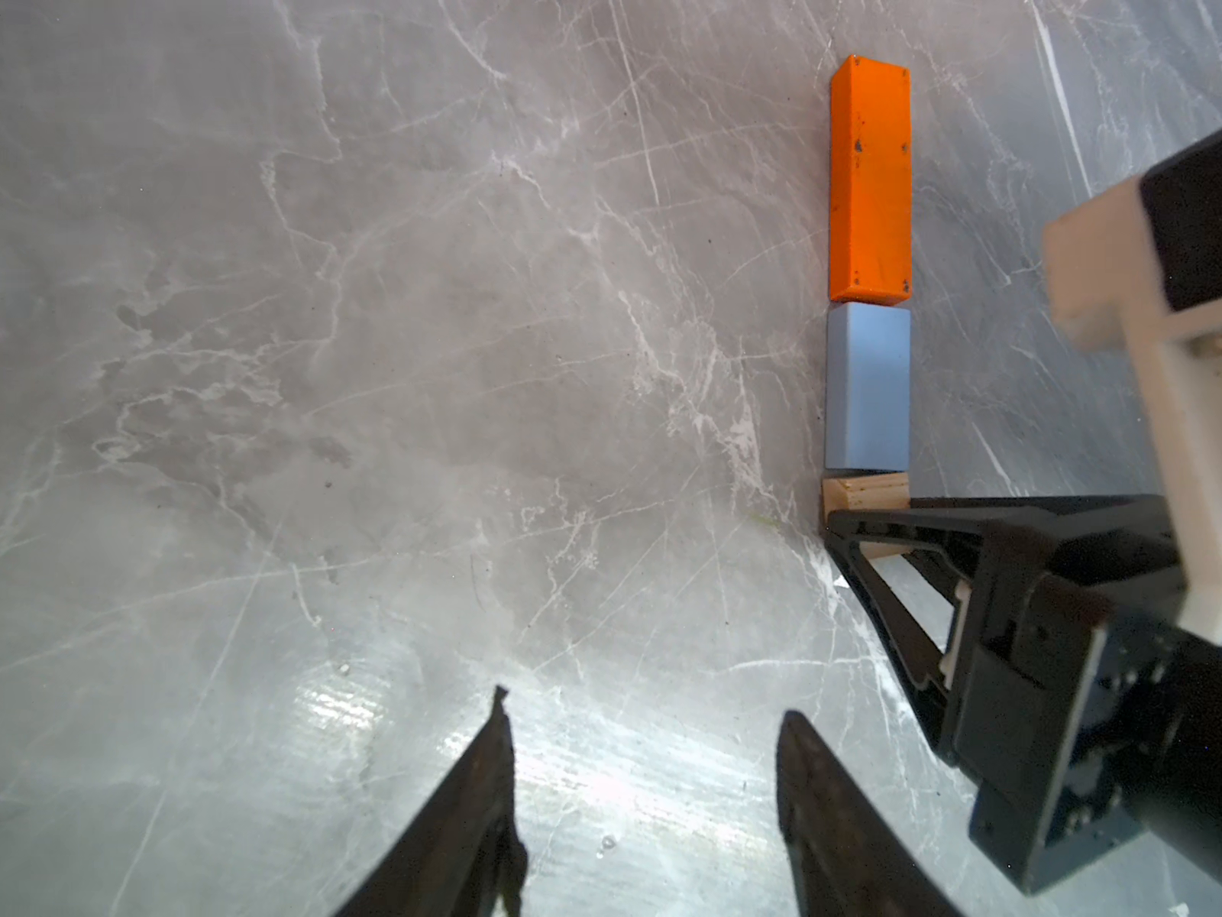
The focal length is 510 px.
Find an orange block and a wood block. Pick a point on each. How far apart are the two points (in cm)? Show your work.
Orange block: pixel (872, 87), depth: about 20.3 cm
Wood block: pixel (877, 491), depth: about 19.6 cm
Gap across the image: about 14.9 cm
Depth gap = 20.3 - 19.6 = 0.7 cm
Distance = sqrt(gap across the image^2 + depth gap^2) = sqrt(14.9^2 + 0.7^2) = 14.9 cm
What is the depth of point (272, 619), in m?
0.156
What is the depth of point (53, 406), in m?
0.144
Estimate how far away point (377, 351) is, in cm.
16.6
